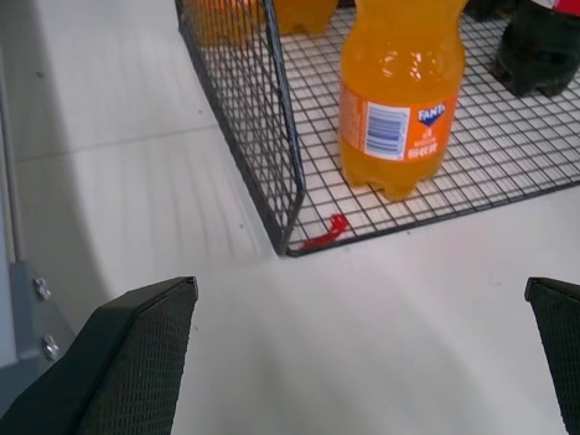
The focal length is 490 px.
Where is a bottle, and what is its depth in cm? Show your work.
Position in the image: (404, 63)
Edges: (341, 70), (461, 78)
Size in the image = sqrt((461 - 341)**2 + (78 - 70)**2) = 120 px
Physical size ~ 5.9 cm
Depth = focal length * physical size / size in the image = 490 * 5.9 / 120 = 24.1 cm
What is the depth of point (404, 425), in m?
0.20
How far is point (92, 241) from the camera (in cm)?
25.1
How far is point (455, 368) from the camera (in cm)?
21.6
